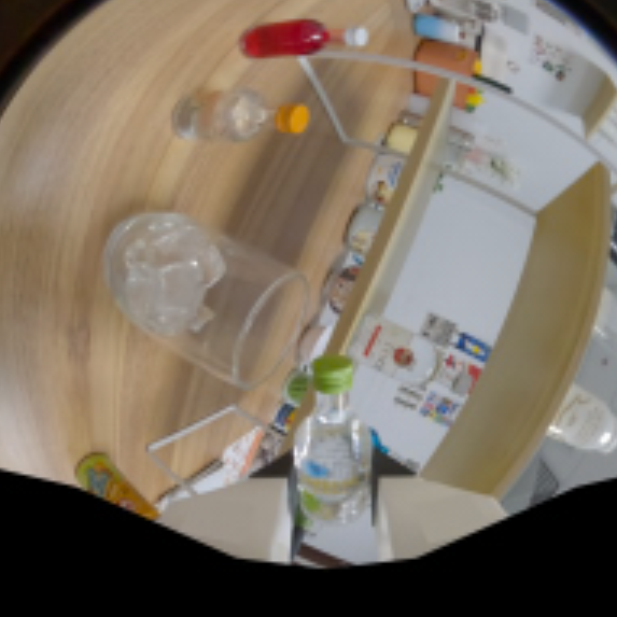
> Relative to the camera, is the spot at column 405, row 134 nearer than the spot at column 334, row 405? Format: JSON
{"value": false}
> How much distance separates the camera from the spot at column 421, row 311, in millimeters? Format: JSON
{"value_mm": 1855}
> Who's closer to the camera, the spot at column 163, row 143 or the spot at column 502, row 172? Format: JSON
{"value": "spot at column 163, row 143"}
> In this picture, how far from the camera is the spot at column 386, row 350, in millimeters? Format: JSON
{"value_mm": 189}
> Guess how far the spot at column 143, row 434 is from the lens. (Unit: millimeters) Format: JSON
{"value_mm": 256}
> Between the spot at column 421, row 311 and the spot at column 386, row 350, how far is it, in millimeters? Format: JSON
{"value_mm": 1818}
